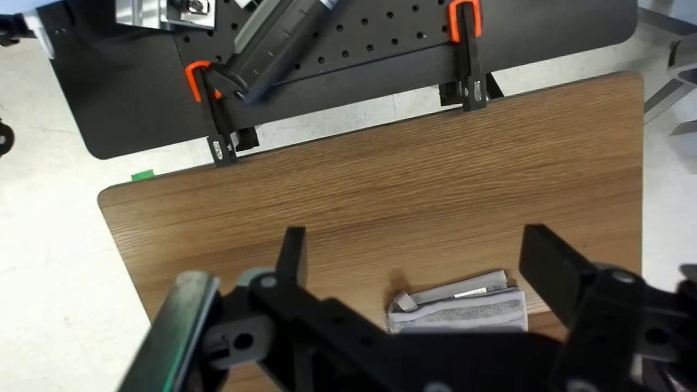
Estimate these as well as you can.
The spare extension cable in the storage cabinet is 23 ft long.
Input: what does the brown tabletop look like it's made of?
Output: It looks like wood or a wood-grain laminate.
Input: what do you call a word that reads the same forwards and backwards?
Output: a palindrome
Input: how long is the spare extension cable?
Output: 23 ft
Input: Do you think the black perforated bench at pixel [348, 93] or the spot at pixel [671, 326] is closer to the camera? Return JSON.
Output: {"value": "spot at pixel [671, 326]"}
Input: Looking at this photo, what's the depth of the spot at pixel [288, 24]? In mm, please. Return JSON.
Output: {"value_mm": 378}
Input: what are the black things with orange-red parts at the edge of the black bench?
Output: clamps
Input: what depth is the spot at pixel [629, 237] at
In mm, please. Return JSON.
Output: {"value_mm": 491}
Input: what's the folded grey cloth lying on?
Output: the wood-look tabletop
